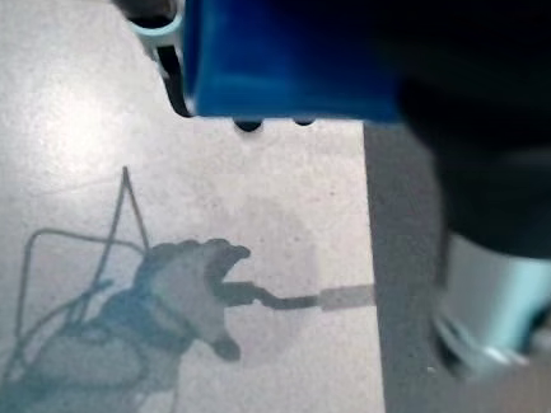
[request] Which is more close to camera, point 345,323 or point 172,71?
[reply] Point 172,71
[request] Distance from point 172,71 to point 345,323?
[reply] 13.0 inches
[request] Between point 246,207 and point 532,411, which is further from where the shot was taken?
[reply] Point 532,411
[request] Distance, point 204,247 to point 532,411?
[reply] 18.7 inches
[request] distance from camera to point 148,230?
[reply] 14.0 inches
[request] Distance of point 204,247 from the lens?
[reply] 14.5 inches
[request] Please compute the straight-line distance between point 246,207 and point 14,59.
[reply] 8.6 inches
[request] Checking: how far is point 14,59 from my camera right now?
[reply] 13.6 inches
